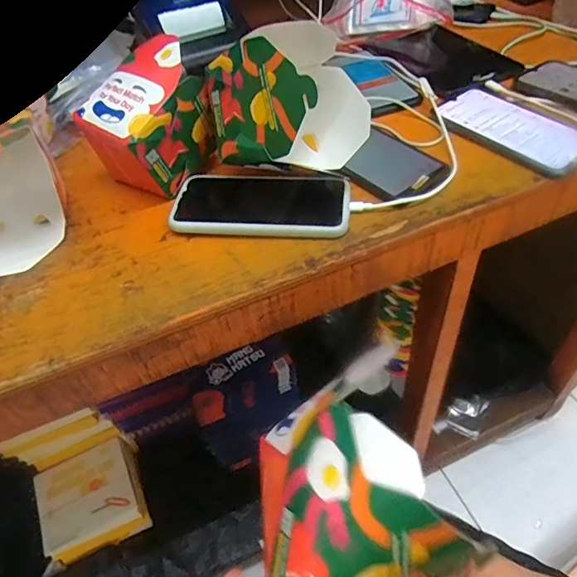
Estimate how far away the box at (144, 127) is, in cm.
46.6
